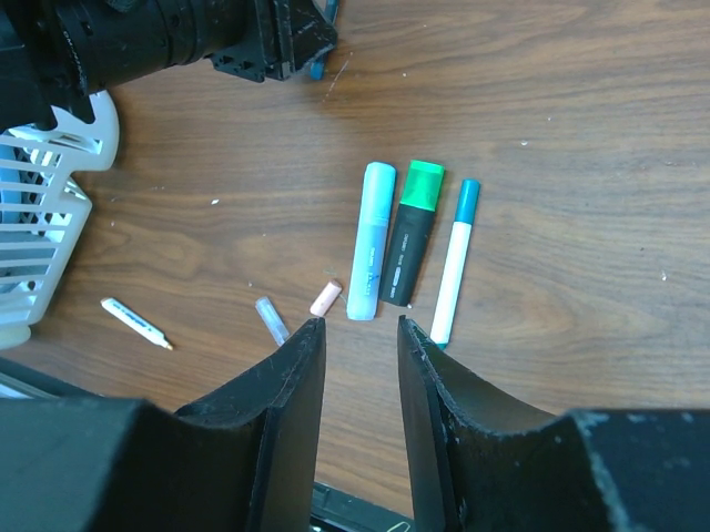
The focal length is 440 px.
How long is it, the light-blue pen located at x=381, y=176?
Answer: 116 mm.
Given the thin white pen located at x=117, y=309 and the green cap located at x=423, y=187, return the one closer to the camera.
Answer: The green cap.
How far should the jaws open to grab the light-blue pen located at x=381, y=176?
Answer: 22 mm.
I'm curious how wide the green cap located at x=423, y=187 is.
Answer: 25 mm.
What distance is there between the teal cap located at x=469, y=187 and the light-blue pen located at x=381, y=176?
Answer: 64 mm.
